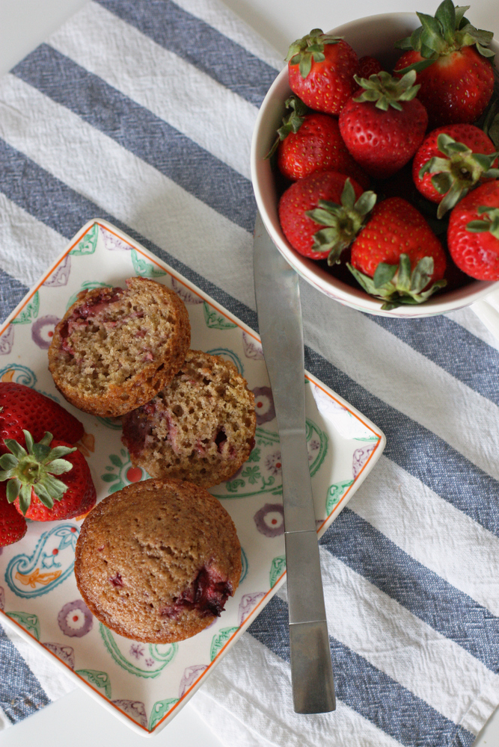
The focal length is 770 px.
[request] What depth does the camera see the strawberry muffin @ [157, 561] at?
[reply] The distance between the lens and the strawberry muffin @ [157, 561] is 32.4 centimeters.
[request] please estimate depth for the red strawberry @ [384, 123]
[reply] As far as I can tell, the red strawberry @ [384, 123] is 26.8 centimeters from the camera.
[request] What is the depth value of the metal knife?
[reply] The metal knife sits 34.9 centimeters from the camera.
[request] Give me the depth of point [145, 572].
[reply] From the viewpoint of this photo, point [145, 572] is 32.4 centimeters away.
